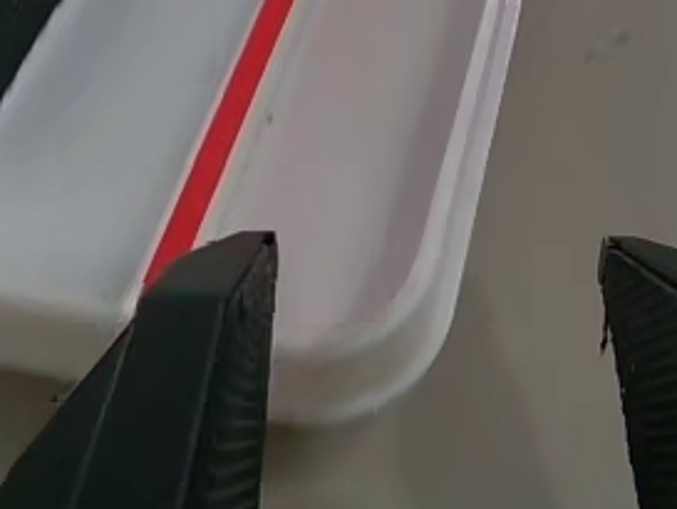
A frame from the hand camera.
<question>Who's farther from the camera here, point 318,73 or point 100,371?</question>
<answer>Point 318,73, by depth.</answer>
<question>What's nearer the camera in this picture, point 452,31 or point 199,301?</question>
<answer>Should be point 199,301.</answer>
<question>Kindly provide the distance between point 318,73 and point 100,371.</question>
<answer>Just about 109 millimetres.</answer>
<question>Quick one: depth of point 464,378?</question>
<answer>Roughly 134 millimetres from the viewpoint.</answer>
